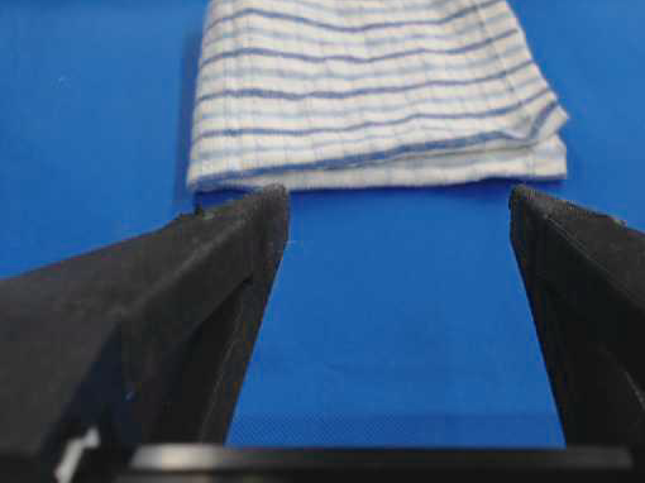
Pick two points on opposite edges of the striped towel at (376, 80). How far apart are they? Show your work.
Real size ≈ 17.5 cm
Opposite edges: (197, 88), (540, 73)
Apparent size = sqrt((540 - 197)^2 + (88 - 73)^2) = 343 px
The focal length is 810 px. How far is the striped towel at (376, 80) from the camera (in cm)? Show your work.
Distance = focal length * real size / apparent size = 810 * 17.5 / 343 = 41.3 cm
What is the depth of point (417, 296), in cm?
34.0
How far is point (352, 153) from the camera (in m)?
0.38
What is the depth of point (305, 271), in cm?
34.7
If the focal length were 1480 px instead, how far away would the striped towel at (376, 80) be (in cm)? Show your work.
Distance = focal length * real size / apparent size = 1480 * 17.5 / 343 = 75.5 cm
